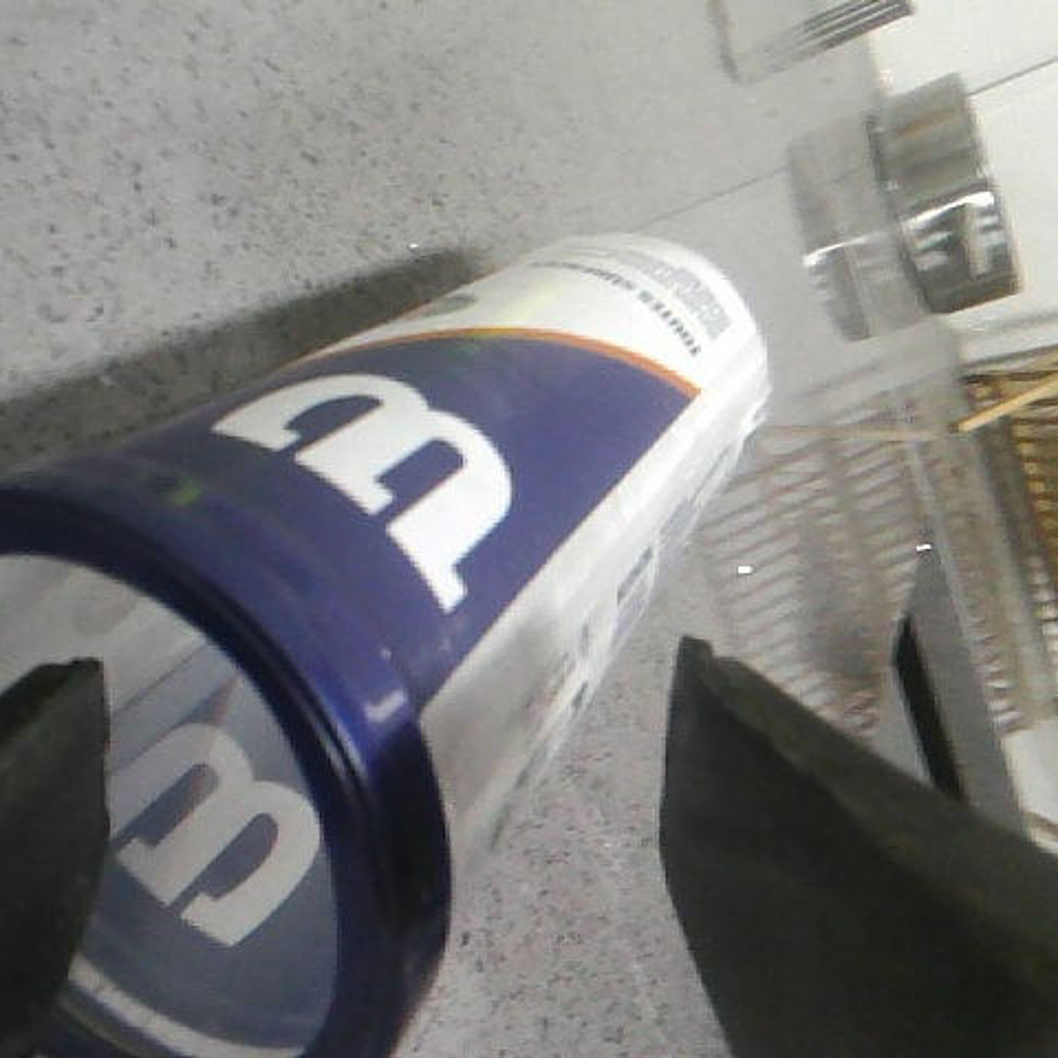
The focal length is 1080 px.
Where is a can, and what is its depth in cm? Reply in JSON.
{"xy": [353, 585], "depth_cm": 10.9}
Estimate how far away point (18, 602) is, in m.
0.135
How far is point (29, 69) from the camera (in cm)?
18.9
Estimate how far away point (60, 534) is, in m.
0.106
